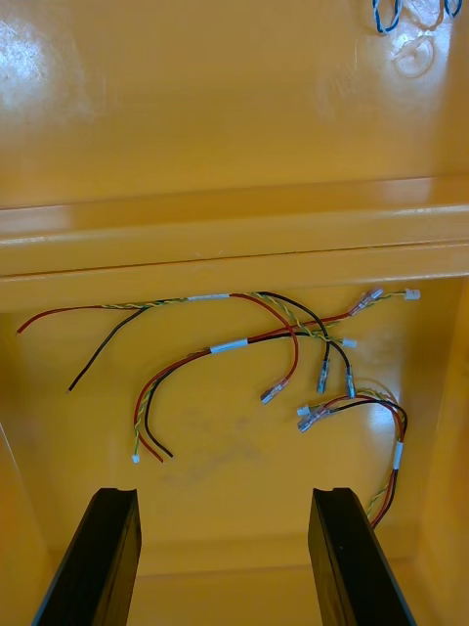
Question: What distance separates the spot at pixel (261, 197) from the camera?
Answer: 19.2 centimetres.

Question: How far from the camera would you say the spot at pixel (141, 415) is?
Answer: 25.5 centimetres.

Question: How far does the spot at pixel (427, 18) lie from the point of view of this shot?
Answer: 17.7 centimetres.

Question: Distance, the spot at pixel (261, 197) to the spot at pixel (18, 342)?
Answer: 16.9 centimetres.

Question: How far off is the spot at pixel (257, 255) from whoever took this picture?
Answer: 15.3 centimetres.

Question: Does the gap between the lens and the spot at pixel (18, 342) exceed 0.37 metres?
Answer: No.

